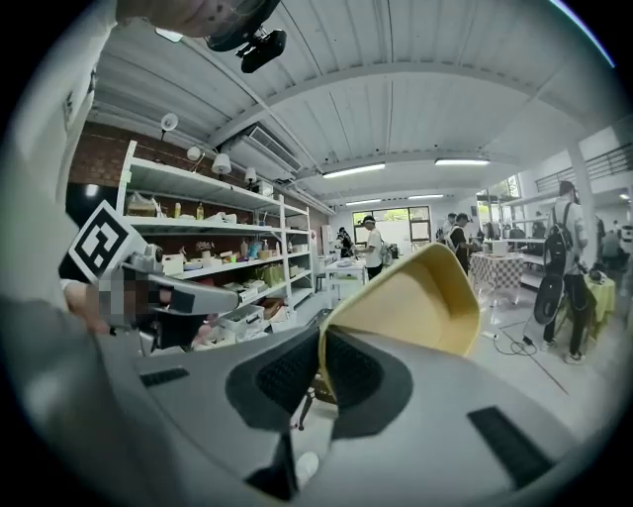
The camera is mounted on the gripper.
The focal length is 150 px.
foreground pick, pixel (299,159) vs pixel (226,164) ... Pixel (226,164).
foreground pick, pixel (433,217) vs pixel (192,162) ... Pixel (192,162).
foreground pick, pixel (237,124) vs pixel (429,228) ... Pixel (237,124).
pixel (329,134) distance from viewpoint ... 2.04 m.
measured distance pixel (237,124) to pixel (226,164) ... 0.62 m.
